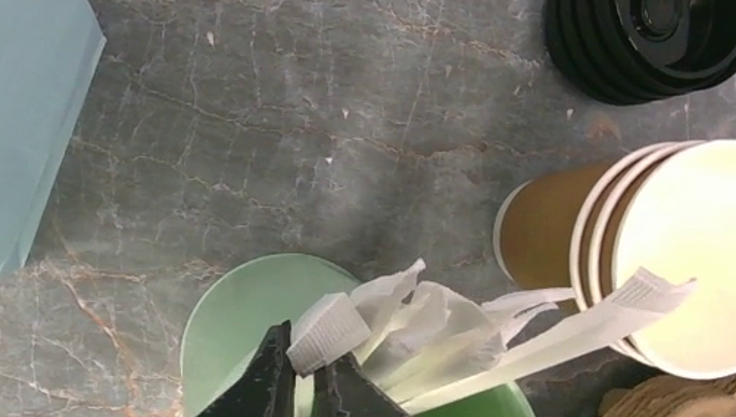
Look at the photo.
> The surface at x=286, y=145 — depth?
313 millimetres
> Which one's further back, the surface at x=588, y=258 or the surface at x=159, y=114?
the surface at x=159, y=114
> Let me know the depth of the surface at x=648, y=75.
305 millimetres
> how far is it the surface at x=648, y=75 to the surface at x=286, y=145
169 millimetres
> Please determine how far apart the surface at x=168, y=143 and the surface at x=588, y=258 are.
190 millimetres
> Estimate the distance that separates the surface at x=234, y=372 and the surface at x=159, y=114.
128 millimetres
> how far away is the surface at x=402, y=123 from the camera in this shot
329 millimetres
